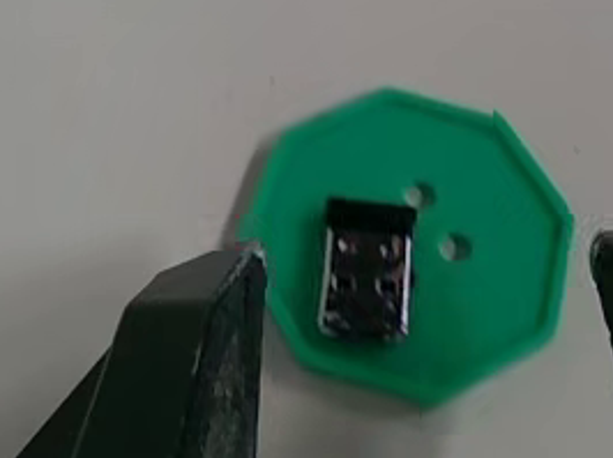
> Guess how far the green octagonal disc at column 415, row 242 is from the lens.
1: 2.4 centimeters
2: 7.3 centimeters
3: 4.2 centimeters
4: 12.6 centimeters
4
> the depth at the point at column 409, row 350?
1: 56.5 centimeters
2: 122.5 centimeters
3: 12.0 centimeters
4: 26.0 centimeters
3
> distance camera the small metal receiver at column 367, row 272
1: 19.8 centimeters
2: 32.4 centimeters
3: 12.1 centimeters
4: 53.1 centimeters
3
